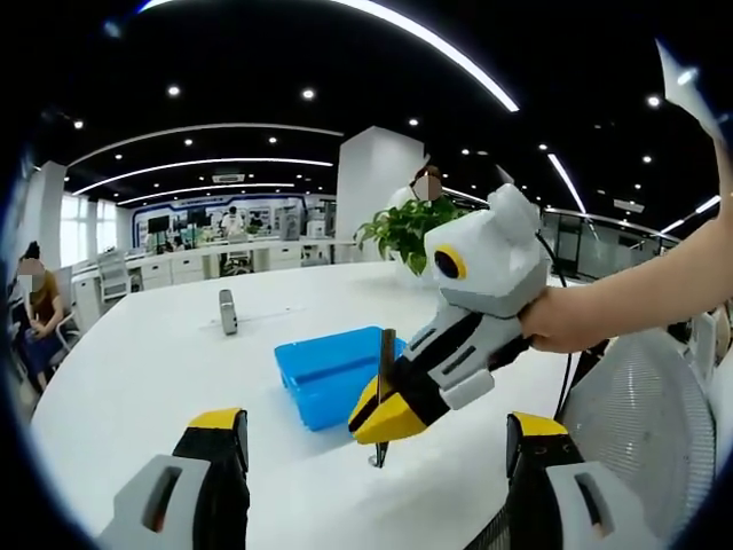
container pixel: <325, 371>
